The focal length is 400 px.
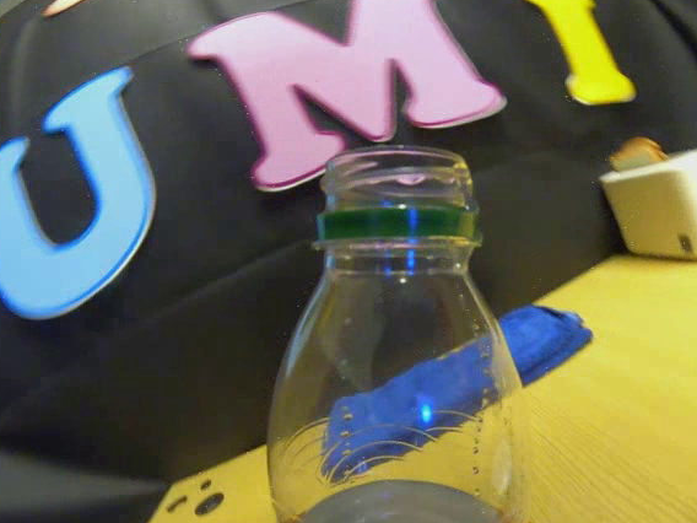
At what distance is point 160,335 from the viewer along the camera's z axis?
1.432ft

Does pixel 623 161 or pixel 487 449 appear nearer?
pixel 487 449

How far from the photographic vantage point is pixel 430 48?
439mm

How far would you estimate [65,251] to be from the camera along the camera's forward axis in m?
0.390

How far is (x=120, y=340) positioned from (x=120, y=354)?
2.1 cm

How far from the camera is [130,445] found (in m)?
0.447

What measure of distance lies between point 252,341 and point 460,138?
390 millimetres

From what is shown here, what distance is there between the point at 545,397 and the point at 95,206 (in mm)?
539

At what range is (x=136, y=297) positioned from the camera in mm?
424

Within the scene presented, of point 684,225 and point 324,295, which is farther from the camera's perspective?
point 684,225

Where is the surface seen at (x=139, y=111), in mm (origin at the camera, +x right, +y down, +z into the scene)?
(-252, -218, 394)

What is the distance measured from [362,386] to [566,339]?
0.369 m

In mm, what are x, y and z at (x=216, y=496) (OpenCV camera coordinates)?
(-184, 331, 402)

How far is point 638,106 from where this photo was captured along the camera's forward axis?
448mm

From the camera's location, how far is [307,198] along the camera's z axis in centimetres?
44.6

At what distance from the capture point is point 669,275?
40.0 cm

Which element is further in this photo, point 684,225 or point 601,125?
point 601,125
